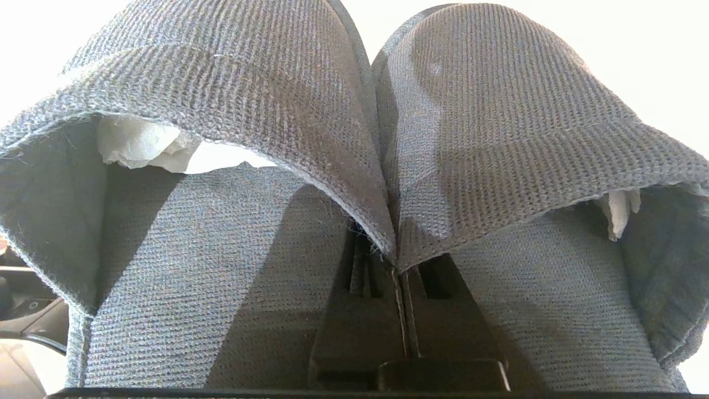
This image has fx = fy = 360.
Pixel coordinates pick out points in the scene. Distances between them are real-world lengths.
As the crow flies, the spot at <70, 31> to the spot at <29, 341> is 32.9 centimetres.
In this image, the depth of the spot at <70, 31> is roughly 38.1 centimetres.
As far as I can tell, the spot at <29, 341> is 23.0 centimetres from the camera.
